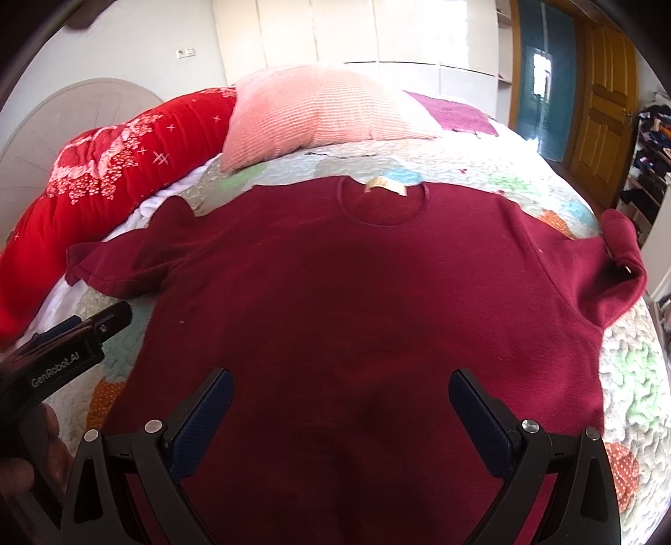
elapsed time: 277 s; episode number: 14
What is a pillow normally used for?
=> It is normally used to support the head while resting or sleeping.
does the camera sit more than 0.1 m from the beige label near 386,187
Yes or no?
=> yes
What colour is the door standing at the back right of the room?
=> The door is brown.
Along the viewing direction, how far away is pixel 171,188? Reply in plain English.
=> 0.442 m from the camera.
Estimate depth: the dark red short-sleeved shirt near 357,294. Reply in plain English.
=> About 0.173 m from the camera.
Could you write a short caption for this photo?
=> A dark red shirt is spread out on a bed in front of a gripper, with pillows behind it.
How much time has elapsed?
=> 277 s
